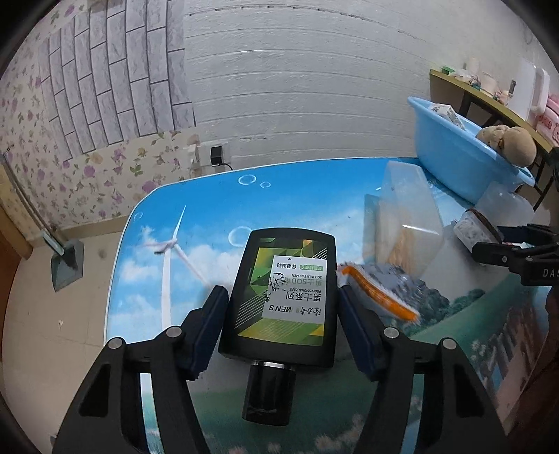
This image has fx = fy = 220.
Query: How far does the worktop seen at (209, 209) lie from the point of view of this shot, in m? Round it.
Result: around 0.20 meters
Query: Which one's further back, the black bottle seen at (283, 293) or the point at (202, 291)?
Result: the point at (202, 291)
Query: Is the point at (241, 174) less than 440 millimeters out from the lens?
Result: yep
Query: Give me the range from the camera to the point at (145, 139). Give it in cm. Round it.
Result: around 60 centimeters
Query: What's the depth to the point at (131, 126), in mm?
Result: around 547 millimeters
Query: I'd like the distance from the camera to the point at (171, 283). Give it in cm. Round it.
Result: around 14 centimeters
